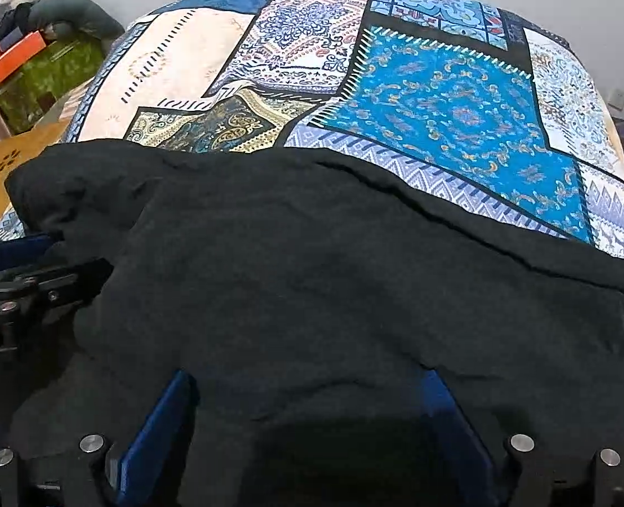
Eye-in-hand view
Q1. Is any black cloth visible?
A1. Yes, a large black cloth

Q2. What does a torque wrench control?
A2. How tightly a fastener is turned

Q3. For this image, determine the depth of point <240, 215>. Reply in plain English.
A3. Approximately 13.6cm.

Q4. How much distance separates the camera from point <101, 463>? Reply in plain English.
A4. I'd estimate 5.8cm.

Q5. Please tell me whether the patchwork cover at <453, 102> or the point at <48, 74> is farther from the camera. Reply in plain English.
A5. Probably the point at <48, 74>.

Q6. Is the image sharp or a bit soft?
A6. A bit soft

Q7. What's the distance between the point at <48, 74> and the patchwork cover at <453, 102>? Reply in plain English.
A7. Looks like 150.4cm.

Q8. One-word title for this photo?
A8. Fabric

